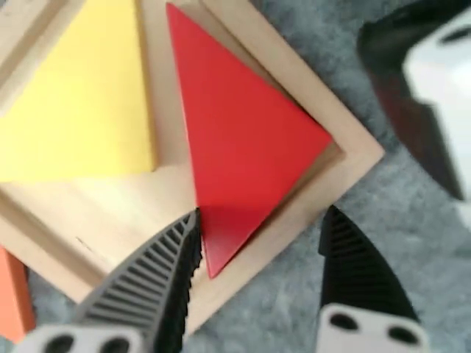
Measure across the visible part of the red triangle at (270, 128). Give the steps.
Real size ~ 4.4 cm
Endpoints: (188, 141), (316, 122)
Apparent size = sqrt((316 - 188)**2 + (141 - 122)**2) = 129 px
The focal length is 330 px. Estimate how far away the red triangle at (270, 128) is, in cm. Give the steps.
Distance = focal length * real size / apparent size = 330 * 4.4 / 129 = 11.3 cm
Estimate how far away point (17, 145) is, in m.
0.115
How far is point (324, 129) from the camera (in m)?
0.115
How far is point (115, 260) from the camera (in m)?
0.134
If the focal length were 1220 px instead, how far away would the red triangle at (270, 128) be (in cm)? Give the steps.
Distance = focal length * real size / apparent size = 1220 * 4.4 / 129 = 41.6 cm
